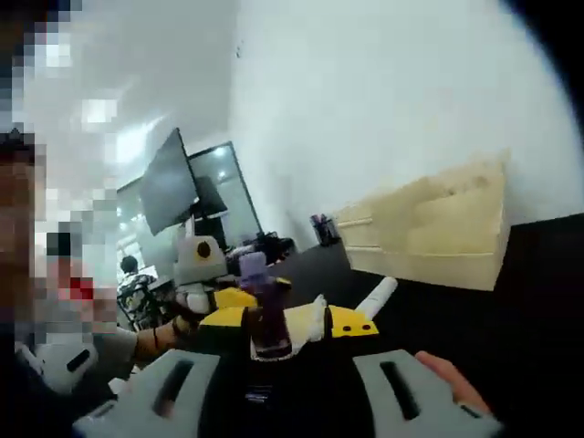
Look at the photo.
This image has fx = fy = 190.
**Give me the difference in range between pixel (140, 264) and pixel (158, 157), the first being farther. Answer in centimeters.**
144

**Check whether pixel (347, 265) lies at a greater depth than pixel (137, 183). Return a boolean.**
False

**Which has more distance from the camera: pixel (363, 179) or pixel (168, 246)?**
pixel (168, 246)

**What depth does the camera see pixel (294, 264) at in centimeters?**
73

